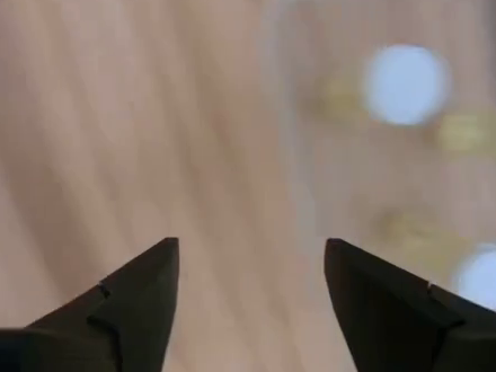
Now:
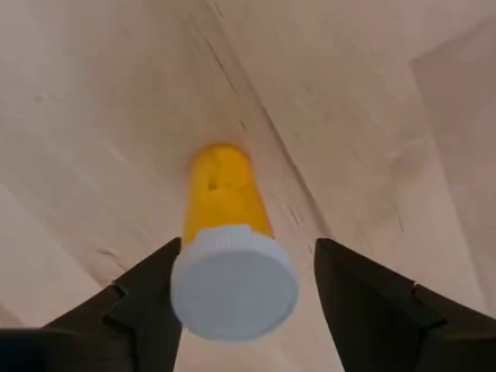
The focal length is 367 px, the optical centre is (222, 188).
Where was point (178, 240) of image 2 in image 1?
on the gripper
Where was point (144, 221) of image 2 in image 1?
out of view
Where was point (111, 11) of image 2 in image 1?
out of view
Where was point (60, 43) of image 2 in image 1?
out of view
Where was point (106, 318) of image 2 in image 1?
on the gripper
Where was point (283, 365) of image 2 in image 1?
out of view
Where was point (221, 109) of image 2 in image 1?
out of view
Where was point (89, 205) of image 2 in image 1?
out of view
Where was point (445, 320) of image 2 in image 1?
on the gripper
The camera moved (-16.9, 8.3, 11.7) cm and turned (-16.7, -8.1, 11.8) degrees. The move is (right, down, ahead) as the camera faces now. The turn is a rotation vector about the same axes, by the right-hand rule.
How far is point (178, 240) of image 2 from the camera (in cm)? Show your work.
In image 1: it moves with the camera, so can't triangulate
Depth by eye ≈ 10.3 cm
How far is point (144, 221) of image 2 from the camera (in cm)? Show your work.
In image 1: out of view, so can't triangulate
Depth by eye ≈ 13.8 cm
